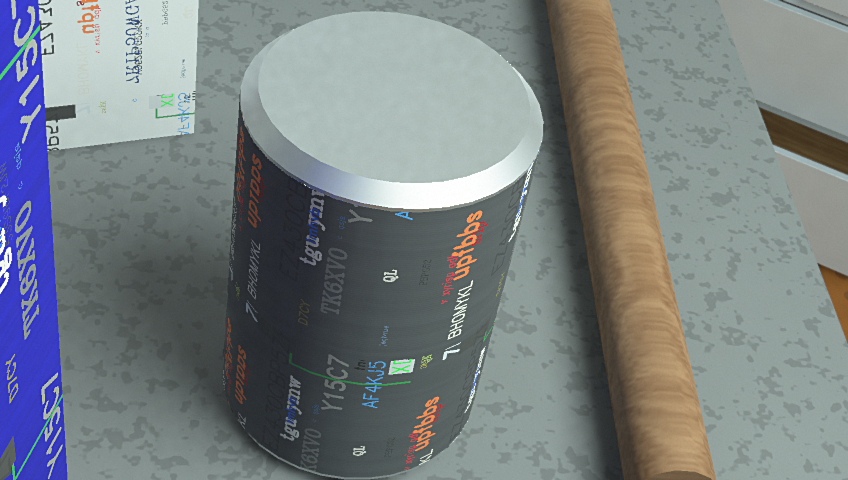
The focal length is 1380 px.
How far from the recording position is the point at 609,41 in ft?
1.68

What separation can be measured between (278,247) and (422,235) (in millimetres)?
37

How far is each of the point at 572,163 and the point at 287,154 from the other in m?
0.19

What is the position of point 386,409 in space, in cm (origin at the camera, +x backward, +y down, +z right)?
(-35.8, 4.4, -1.0)

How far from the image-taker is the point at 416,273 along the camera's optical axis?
32.4 centimetres

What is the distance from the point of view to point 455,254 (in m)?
0.32

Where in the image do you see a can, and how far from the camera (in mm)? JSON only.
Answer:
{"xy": [371, 237], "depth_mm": 314}

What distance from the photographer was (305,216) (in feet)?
1.04

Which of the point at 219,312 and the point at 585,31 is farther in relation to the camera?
the point at 585,31

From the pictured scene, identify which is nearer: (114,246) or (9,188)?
(9,188)

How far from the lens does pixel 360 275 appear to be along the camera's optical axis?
32.3 cm

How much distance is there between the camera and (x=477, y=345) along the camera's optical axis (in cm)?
36.3

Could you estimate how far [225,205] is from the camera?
0.46 metres

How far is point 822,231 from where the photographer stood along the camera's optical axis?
1.82m

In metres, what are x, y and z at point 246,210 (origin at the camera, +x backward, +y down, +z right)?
(-0.335, -0.007, -0.043)

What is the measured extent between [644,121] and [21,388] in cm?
32.2

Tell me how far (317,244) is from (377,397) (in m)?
0.05

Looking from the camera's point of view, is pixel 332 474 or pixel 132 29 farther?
pixel 132 29
